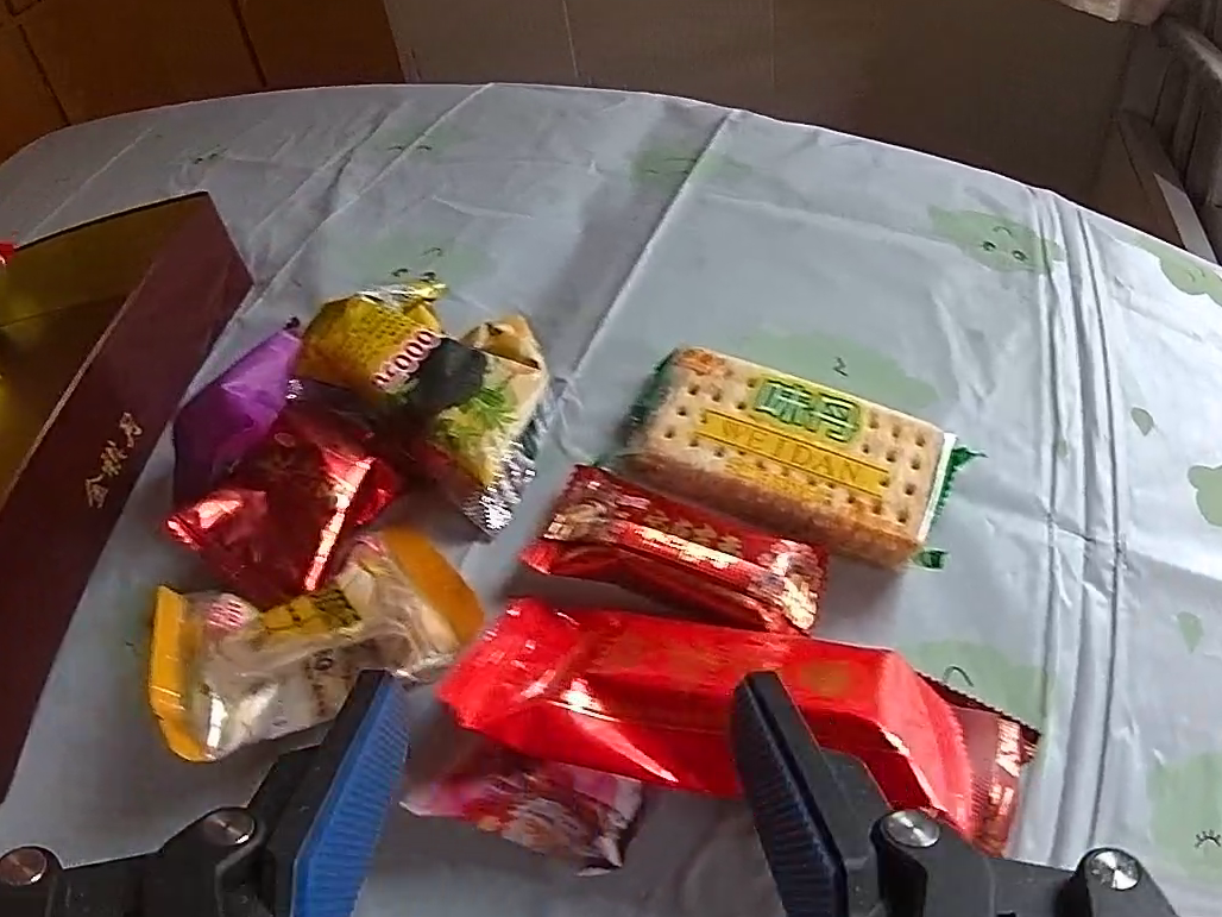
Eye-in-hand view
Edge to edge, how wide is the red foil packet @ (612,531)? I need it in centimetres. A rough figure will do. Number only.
3
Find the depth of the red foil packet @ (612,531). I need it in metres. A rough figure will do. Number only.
0.20
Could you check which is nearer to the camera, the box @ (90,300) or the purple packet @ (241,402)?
purple packet
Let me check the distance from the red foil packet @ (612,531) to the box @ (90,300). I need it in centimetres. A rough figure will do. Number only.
35
